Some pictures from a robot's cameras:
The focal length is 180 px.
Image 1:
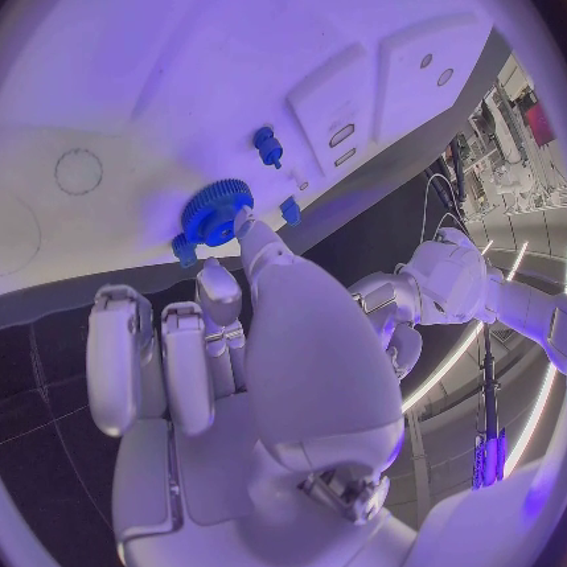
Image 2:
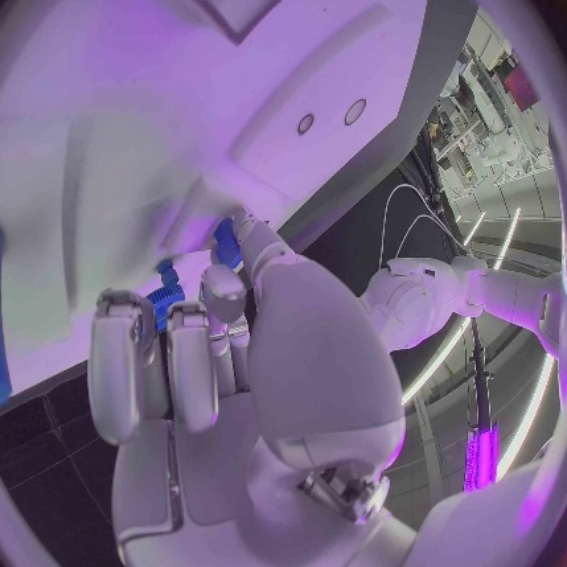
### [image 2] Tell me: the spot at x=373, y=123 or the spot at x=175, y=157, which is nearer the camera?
The spot at x=175, y=157

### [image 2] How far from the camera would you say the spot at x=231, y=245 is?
11.8 cm

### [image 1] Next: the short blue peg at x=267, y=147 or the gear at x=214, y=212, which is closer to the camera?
The short blue peg

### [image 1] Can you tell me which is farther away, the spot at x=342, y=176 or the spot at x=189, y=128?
The spot at x=342, y=176

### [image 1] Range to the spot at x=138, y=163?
6.0 cm

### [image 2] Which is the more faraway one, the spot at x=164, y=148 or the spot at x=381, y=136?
The spot at x=381, y=136

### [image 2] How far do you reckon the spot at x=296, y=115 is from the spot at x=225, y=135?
3.9 cm

